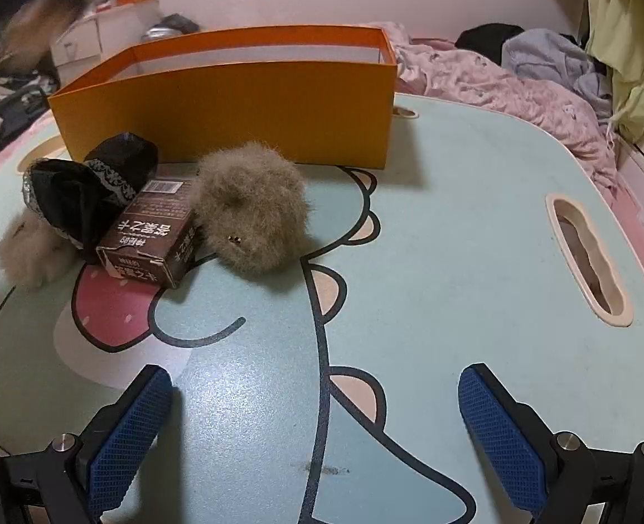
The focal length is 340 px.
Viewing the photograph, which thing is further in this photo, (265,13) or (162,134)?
(265,13)

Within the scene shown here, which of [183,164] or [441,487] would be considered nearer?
[441,487]

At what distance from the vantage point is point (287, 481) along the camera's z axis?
0.322 feet

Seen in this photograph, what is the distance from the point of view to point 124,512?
0.081m

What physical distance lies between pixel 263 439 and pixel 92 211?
13.1 centimetres

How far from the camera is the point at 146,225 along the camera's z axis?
0.148 meters

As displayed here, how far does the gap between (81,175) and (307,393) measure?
14.3cm

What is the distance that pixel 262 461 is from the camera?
10.3 cm

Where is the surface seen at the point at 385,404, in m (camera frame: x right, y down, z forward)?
(0.024, 0.054, 0.121)

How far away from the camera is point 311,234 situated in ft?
0.590

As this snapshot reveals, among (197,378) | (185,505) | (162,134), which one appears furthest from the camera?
(162,134)

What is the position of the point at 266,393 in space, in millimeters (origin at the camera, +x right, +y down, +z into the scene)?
(-20, 49, 120)

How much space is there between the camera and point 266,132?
20.3cm

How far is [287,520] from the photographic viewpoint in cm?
8.9

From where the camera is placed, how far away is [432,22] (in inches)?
37.86

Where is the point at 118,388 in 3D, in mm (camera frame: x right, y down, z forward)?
(-81, 50, 113)

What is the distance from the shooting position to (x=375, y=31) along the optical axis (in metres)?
0.253

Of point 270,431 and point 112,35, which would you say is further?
point 112,35

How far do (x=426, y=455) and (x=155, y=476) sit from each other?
0.319 ft

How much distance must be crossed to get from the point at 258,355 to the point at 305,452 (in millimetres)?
43

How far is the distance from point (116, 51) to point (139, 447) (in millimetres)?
1613

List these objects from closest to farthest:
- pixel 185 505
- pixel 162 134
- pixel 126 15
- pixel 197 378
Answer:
pixel 185 505 < pixel 197 378 < pixel 162 134 < pixel 126 15

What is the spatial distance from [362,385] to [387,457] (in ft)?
0.099
